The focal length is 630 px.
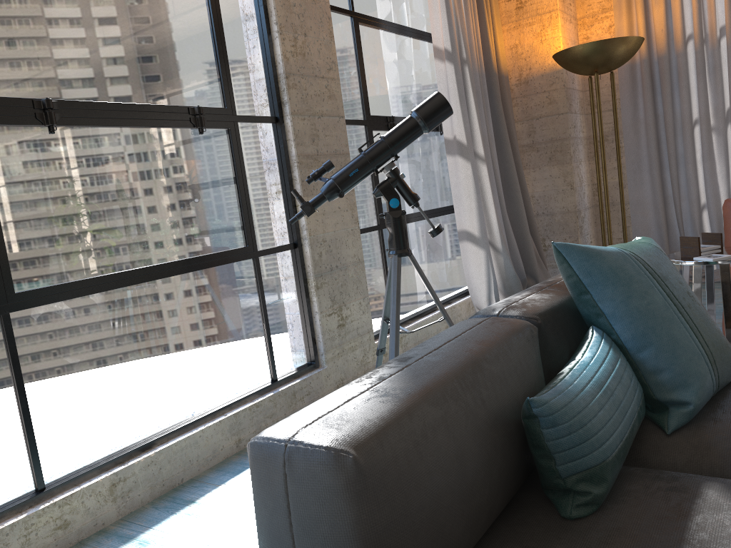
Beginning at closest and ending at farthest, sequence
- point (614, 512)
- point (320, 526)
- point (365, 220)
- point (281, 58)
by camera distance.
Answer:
point (320, 526), point (614, 512), point (281, 58), point (365, 220)

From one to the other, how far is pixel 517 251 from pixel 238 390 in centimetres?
260

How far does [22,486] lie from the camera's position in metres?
2.04

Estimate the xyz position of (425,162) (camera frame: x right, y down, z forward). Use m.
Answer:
(0.41, -0.77, 4.35)

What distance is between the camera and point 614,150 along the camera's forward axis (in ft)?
17.8

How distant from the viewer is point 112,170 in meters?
2.35

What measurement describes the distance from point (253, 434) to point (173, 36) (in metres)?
1.72

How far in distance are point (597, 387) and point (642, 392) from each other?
27 cm

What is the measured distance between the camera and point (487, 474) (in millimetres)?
1121

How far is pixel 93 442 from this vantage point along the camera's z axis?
2250 mm

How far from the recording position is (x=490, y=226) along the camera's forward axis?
14.6 ft

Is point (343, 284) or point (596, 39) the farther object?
point (596, 39)

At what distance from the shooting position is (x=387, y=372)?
46.0 inches

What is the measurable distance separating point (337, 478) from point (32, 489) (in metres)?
1.65

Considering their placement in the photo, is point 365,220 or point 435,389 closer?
point 435,389

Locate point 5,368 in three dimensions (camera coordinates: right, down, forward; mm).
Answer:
(-1144, 301, 2012)

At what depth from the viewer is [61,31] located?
2.21 m

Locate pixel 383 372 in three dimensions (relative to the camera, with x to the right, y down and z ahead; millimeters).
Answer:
(34, 183, 1174)

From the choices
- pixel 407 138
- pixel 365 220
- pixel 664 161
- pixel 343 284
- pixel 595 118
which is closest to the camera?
pixel 407 138

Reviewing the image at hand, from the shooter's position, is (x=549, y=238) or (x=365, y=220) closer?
(x=365, y=220)

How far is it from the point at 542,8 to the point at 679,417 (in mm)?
4404

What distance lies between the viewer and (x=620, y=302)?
1563mm

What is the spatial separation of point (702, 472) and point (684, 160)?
424cm
